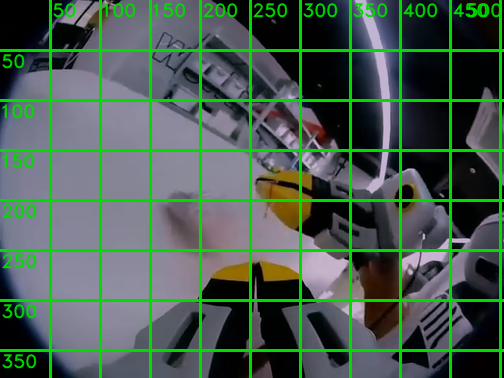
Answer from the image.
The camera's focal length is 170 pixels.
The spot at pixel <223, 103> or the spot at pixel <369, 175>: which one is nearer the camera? the spot at pixel <223, 103>
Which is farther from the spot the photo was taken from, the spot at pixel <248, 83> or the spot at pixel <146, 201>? the spot at pixel <248, 83>
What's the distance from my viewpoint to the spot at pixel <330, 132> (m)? 4.51 metres
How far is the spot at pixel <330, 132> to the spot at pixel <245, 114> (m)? 2.92 metres
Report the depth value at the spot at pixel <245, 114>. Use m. 2.94 metres
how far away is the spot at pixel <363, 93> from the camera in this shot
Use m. 2.28 metres
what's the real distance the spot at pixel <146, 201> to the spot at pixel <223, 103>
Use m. 3.14 metres
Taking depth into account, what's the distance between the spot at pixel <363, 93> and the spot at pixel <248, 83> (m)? 2.26 metres
